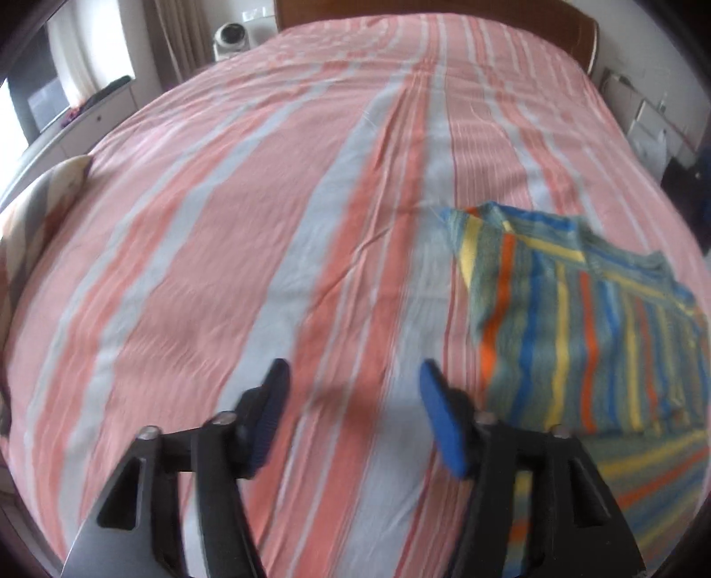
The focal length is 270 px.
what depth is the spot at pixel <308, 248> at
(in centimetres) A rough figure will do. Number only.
17
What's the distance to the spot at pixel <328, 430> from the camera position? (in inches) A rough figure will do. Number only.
5
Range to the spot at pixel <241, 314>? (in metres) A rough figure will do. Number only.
0.14
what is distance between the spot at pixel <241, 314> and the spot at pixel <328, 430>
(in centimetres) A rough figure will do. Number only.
8
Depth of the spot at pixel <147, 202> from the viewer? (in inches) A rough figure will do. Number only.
8
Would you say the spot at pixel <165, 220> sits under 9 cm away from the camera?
no
